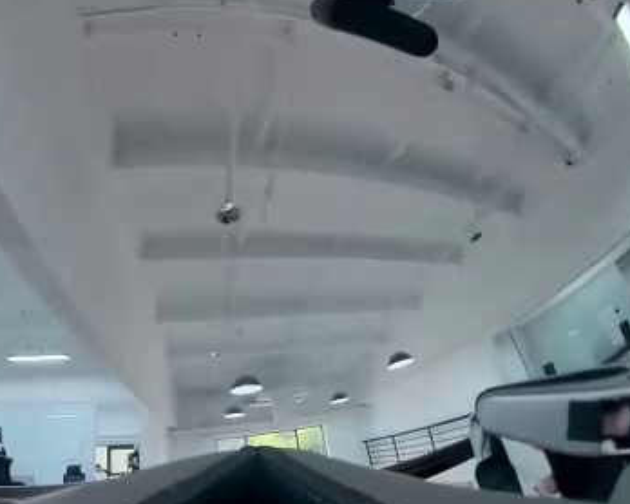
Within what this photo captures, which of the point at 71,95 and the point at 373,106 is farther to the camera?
the point at 373,106

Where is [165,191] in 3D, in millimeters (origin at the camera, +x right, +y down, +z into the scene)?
(-1572, -719, 2685)

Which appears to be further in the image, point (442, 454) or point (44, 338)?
point (44, 338)

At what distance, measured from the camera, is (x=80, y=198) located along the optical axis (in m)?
1.519

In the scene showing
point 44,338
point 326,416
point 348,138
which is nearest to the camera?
point 348,138

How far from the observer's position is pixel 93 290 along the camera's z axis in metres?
1.672

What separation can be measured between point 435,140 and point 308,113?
1518mm

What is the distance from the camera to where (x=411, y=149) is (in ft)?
10.345

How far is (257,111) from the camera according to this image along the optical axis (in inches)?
93.81

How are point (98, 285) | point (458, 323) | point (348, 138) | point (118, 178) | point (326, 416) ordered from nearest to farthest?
1. point (98, 285)
2. point (118, 178)
3. point (348, 138)
4. point (458, 323)
5. point (326, 416)

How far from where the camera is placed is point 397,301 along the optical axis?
5.917 metres

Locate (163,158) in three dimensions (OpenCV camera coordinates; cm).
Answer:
(-136.3, -93.8, 230.5)

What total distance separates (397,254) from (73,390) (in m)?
6.858

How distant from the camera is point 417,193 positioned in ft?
12.342

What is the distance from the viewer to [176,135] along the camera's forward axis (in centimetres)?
230.6

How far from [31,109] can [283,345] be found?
577.6cm

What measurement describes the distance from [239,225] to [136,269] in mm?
1505

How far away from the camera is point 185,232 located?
10.628 ft

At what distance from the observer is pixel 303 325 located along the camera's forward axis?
551.3cm

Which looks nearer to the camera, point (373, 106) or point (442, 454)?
point (442, 454)

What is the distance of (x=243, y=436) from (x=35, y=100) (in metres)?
8.203

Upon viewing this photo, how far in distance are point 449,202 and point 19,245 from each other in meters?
4.615

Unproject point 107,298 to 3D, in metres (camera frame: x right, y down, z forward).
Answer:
(-1.867, 0.356, 1.990)
